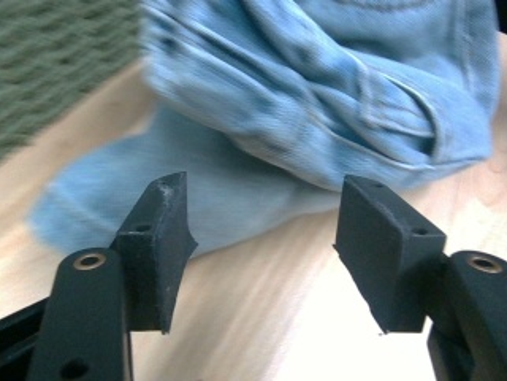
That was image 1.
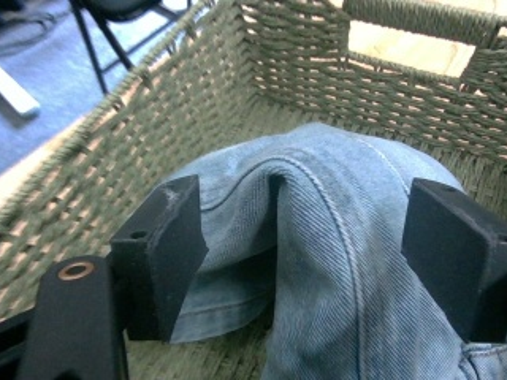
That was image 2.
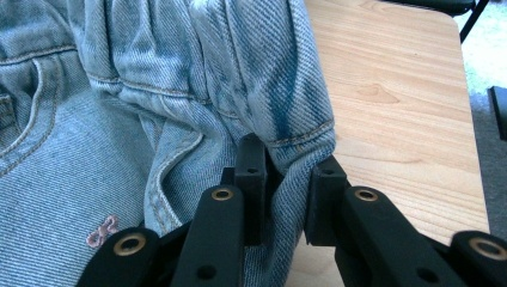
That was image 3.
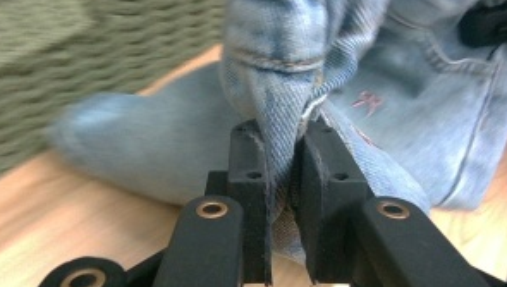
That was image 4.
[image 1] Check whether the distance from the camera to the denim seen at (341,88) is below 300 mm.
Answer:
yes
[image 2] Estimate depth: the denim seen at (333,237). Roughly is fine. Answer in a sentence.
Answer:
The denim seen at (333,237) sits about 115 mm away.
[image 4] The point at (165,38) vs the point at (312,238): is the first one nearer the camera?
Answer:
no
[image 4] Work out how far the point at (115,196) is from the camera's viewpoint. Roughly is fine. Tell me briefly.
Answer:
223 mm from the camera.
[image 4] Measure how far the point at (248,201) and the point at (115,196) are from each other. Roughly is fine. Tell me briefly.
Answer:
Estimated: 163 mm.
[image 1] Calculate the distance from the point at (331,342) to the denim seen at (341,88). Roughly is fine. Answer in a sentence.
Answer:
I get 113 mm.
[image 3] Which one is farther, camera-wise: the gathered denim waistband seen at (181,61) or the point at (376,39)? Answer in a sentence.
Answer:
I'd go with the point at (376,39).
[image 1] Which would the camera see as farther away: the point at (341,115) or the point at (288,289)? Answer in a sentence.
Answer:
The point at (288,289), it's more distant.
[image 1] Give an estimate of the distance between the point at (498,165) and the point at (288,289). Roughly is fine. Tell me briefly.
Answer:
Close to 167 mm.
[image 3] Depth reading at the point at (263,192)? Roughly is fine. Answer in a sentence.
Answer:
It's about 79 mm away.
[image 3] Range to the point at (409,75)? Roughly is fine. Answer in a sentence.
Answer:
I'd say 259 mm.
